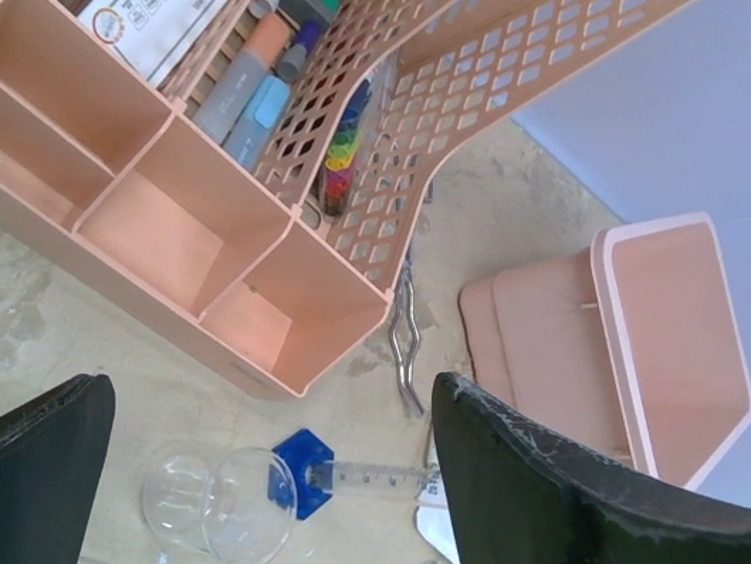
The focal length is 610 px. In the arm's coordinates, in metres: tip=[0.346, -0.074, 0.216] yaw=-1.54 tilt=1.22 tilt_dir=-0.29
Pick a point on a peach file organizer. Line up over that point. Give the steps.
Peach file organizer: at (604, 335)
Going straight down, the gripper lands at: (13, 418)
Error right in the picture ≈ 0.359 m
Error up in the picture ≈ 0.068 m
Picture right, in the arm's axes = (cos(yaw), sin(yaw)) = (cos(-1.54), sin(-1.54)) = (0.031, -1.000)
Picture up, in the arm's axes = (-sin(yaw), cos(yaw)) = (1.000, 0.031)
Move = error right × picture right + error up × picture up = 0.359 × (0.031, -1.000) + 0.068 × (1.000, 0.031) = (0.079, -0.357) m
Target = tip + move = (0.346, -0.074) + (0.079, -0.357) = (0.425, -0.431) m
Length of the move = √(0.079² + (-0.357)²) = 0.366 m
Lined up to begin with (within 0.02 m)? 0.366 ≥ 0.02, so no
